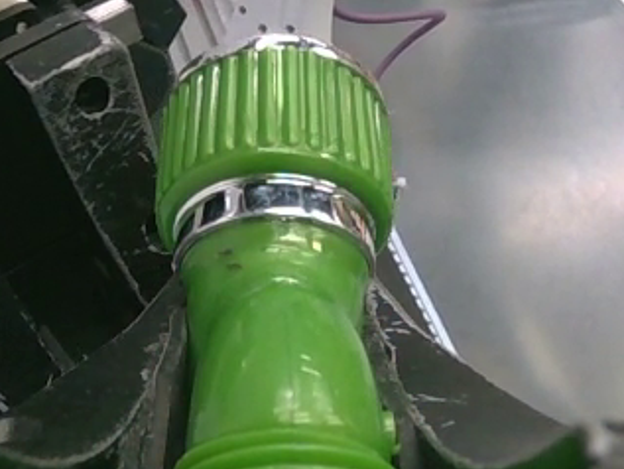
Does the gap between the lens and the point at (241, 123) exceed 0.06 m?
yes
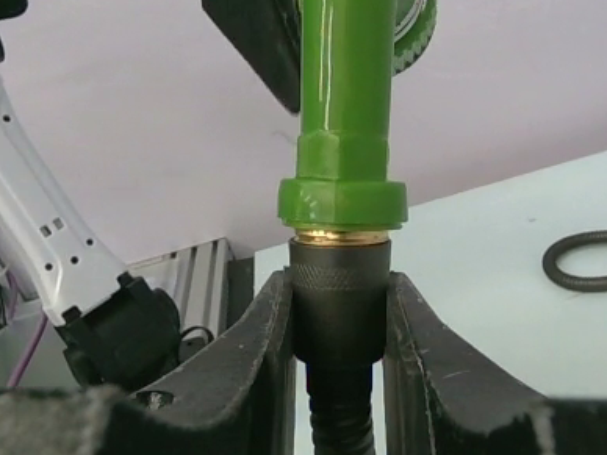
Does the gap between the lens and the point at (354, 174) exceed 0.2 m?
no
